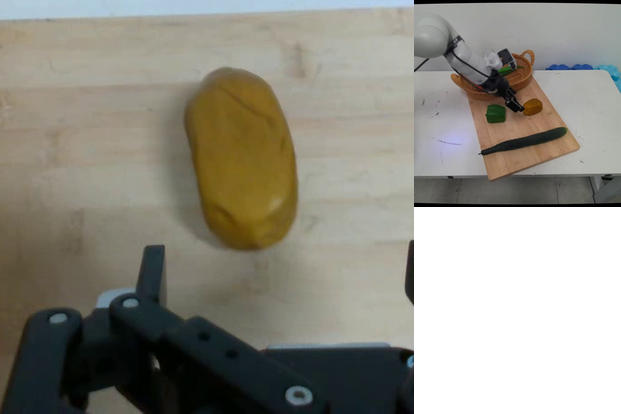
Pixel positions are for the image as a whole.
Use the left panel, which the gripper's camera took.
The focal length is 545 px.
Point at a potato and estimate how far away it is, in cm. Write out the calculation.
Location: (241, 171)
Endpoints: (224, 68), (262, 248)
Size in pixels = √((262 - 224)² + (248 - 68)²) = 184 px
Physical size ≈ 9.1 cm
Distance from the camera = focal length · physical size / size in pixels = 545 · 9.1 / 184 = 27.0 cm
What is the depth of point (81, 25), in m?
0.330
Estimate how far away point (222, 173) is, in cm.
24.8
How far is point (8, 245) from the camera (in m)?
0.292
